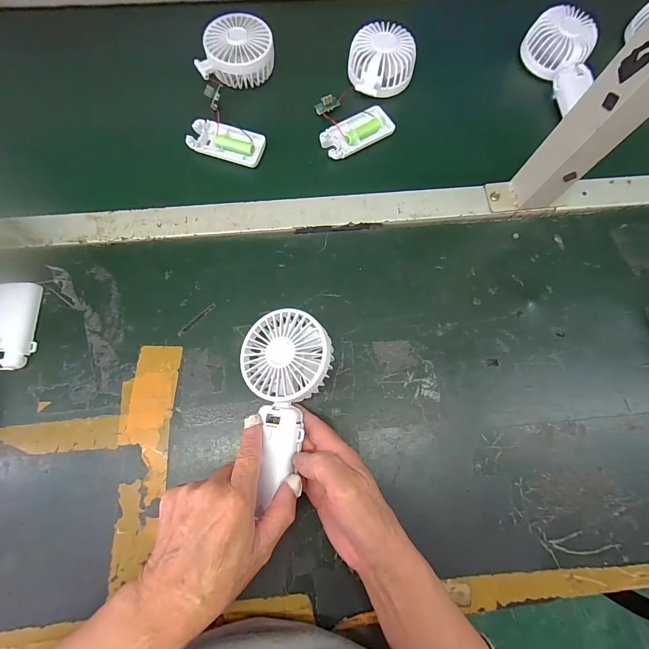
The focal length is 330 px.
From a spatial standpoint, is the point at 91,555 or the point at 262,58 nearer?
the point at 91,555

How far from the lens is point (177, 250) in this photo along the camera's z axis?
15.33 inches

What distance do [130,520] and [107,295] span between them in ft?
0.764

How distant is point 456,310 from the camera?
14.97 inches

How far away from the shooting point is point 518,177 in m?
0.398

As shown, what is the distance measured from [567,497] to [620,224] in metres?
0.333

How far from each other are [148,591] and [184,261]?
1.001ft

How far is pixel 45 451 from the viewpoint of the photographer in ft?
1.072

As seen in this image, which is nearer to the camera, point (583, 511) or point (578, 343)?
point (583, 511)

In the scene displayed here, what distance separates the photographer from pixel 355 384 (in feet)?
1.163

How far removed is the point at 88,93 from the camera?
51.6 centimetres

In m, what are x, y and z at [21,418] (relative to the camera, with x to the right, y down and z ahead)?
(-0.304, 0.094, 0.332)

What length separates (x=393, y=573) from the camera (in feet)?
0.805

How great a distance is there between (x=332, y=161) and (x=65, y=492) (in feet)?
1.529

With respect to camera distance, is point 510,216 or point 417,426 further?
point 510,216

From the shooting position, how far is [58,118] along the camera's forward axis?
50.7cm

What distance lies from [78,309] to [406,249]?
0.381 m

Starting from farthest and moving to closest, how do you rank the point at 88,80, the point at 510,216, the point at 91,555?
the point at 88,80
the point at 510,216
the point at 91,555

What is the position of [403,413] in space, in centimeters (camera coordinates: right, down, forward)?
(8.3, 9.3, 34.8)

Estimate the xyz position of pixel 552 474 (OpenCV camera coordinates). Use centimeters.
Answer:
(22.9, 15.1, 33.3)

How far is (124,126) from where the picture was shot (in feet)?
1.803

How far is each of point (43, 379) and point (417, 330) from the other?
0.401 m

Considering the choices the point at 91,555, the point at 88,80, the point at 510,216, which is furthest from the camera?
the point at 88,80
